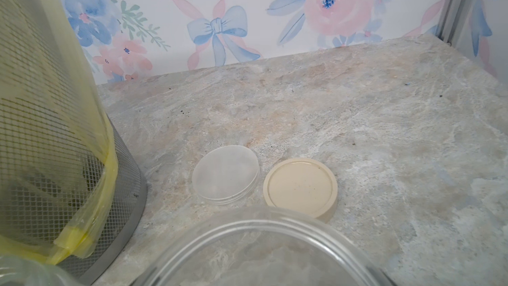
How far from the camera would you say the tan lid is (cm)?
24.7 cm
